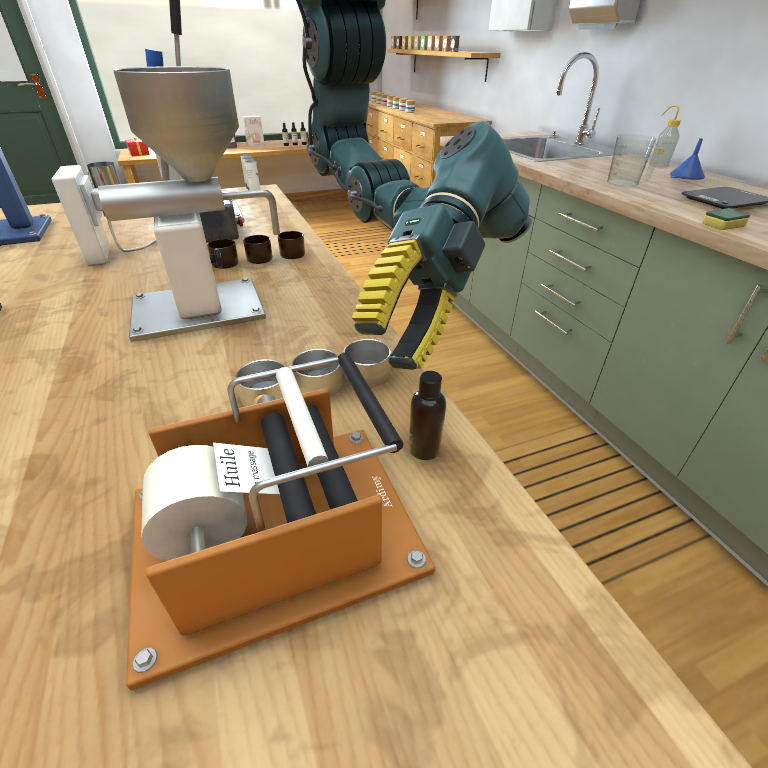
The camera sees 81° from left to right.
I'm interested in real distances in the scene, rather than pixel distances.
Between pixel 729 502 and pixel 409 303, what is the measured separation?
75.01 inches

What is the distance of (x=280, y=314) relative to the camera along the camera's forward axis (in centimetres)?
81.2

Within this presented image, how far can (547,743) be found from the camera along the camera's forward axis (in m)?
0.319

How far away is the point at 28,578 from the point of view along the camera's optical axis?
0.413 m

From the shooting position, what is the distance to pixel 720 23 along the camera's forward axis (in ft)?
5.248

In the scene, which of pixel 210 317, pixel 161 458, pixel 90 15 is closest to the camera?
pixel 161 458

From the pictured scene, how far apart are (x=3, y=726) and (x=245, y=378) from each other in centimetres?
30.5

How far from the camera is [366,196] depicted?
706 mm

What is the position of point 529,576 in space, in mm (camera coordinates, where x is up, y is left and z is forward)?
(-179, -135, 419)

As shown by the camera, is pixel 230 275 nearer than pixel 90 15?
Yes

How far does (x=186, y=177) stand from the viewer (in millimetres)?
683

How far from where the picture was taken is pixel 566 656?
0.365m

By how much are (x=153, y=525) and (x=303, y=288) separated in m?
0.627

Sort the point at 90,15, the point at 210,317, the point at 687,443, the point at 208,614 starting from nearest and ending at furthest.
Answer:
the point at 208,614, the point at 210,317, the point at 687,443, the point at 90,15

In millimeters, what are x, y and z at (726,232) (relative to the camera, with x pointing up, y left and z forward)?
(400, -904, 1187)

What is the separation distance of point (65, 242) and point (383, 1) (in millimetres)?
900

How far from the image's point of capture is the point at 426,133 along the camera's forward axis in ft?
9.449

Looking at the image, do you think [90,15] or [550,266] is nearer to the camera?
[550,266]

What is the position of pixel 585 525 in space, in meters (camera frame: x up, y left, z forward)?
(-0.481, -0.685, 1.530)

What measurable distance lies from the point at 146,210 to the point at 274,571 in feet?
1.946

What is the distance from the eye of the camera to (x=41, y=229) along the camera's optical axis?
43.93 inches

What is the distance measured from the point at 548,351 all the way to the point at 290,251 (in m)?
1.349

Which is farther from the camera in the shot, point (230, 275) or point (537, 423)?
point (537, 423)
